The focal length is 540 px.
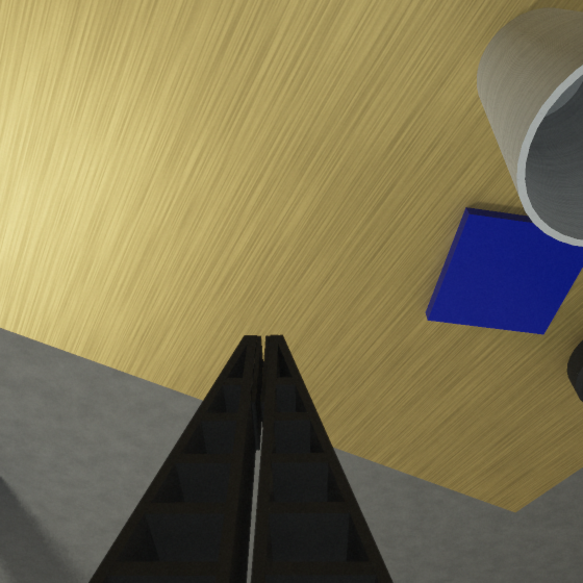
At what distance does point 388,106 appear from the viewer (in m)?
0.299

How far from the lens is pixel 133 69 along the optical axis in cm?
28.9

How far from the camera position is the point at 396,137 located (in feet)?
1.016

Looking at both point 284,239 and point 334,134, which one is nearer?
point 334,134

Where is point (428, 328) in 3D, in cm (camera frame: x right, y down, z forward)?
(10.1, 2.7, 39.7)

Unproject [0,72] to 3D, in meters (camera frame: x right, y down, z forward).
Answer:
(-0.157, -0.118, 0.291)

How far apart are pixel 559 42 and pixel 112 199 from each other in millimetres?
254

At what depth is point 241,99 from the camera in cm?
29.8

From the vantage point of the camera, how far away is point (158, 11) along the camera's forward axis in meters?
0.272

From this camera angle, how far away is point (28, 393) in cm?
155.0

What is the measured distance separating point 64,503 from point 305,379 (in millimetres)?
1807

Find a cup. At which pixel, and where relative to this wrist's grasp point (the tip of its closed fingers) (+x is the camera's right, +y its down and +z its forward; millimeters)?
[521, 102], offset (96, -90, 77)

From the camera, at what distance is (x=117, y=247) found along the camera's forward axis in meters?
0.358

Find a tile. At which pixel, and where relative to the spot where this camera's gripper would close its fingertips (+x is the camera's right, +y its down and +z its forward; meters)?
(503, 274), offset (0.147, -0.028, 0.223)

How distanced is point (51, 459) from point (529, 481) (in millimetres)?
1629

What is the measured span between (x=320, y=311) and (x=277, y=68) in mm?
170

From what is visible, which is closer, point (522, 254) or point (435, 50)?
point (435, 50)

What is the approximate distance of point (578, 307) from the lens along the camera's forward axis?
0.383m

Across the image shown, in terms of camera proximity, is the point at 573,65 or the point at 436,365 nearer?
the point at 573,65
